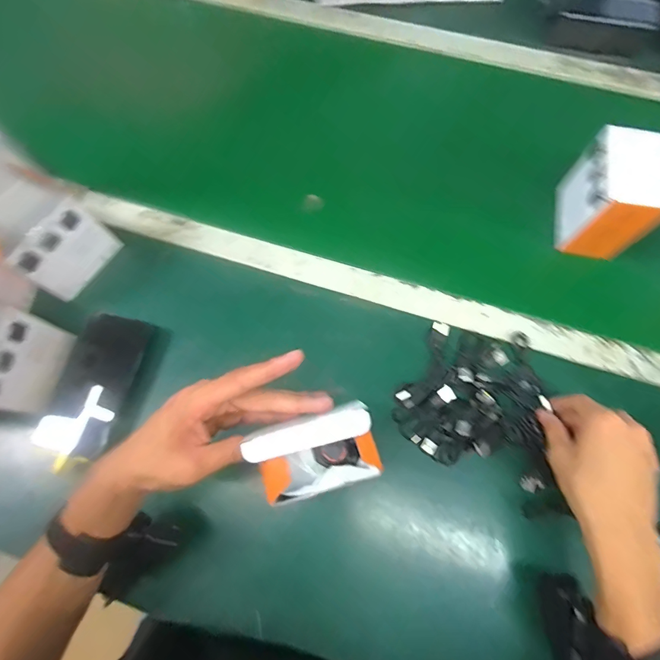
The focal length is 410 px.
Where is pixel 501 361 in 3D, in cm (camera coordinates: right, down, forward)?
(19.8, 3.6, 46.9)

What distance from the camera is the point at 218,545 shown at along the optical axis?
0.439 m

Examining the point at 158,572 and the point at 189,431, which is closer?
the point at 189,431

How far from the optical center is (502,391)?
456 millimetres

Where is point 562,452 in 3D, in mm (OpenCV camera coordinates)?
(216, 114, 378)

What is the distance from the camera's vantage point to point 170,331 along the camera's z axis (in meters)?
0.496

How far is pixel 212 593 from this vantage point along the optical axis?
1.340 feet

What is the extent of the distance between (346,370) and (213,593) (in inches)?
10.48

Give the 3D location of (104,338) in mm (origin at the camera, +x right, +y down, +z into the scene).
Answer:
(-281, 11, 505)

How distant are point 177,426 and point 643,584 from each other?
14.91 inches

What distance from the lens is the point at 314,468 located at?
1.145ft

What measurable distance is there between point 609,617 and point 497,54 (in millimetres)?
740

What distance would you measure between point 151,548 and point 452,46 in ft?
2.703

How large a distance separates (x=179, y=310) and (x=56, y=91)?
545 mm

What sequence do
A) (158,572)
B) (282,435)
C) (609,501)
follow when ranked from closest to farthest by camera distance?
(282,435) < (609,501) < (158,572)

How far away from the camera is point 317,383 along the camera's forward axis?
47.7 centimetres

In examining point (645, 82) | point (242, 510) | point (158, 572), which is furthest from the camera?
point (645, 82)

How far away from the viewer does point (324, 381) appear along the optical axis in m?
0.477

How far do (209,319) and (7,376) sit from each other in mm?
206

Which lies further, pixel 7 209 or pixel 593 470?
pixel 7 209

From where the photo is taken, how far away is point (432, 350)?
471 mm

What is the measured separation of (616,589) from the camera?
0.320 m
